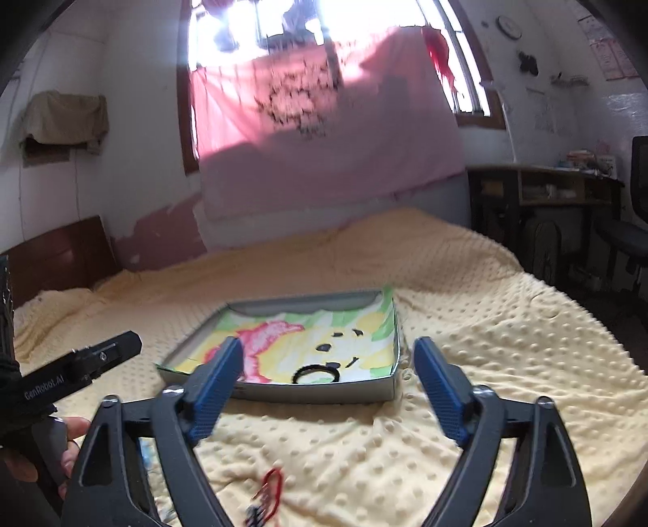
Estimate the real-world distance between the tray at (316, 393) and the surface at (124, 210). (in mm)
Around 1779mm.
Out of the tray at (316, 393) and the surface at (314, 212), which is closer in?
The tray at (316, 393).
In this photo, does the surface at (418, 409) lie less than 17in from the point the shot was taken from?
Yep.
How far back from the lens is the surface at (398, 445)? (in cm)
Around 17.8cm.
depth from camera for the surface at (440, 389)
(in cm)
Around 7.9cm.
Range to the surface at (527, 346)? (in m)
Around 0.219m.
